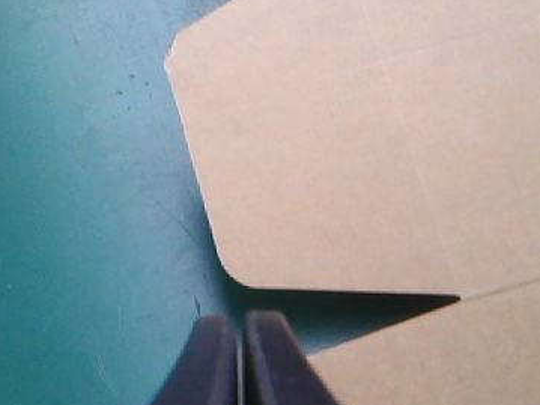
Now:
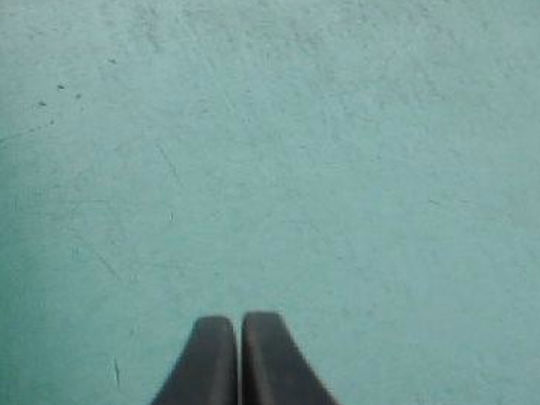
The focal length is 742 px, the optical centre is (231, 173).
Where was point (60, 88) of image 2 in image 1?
[132, 77]
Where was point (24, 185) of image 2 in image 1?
[114, 164]
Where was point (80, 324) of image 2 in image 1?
[167, 272]
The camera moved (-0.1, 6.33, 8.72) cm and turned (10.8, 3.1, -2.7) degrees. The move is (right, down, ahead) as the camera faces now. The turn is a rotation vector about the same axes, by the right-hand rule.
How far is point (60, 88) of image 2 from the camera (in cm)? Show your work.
Same point in image 1: (132, 77)
Lens distortion: small
Corrected for the turn = (132, 77) rotated by (-10.8, -3.1, 2.7) degrees = (93, 212)
Parallax in y = 212 − 88 = 124 px
Pixels from centre = 212 − 173 = 39 px
Depth = (focal length × move down − pixels from centre × move ahead) / parallax = (742 × 6.33 − 39 × 8.72) / 124 = (4696.86 − 340.08) / 124 = 4356.78 / 124 = 35.1 cm
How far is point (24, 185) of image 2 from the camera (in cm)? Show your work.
Same point in image 1: (114, 164)
Lens distortion: small
Corrected for the turn = (114, 164) rotated by (-10.8, -3.1, 2.7) degrees = (67, 299)
Parallax in y = 299 − 185 = 114 px
Pixels from centre = 299 − 173 = 126 px
Depth = (focal length × move down − pixels from centre × move ahead) / parallax = (742 × 6.33 − 126 × 8.72) / 114 = (4696.86 − 1098.72) / 114 = 3598.14 / 114 = 31.6 cm
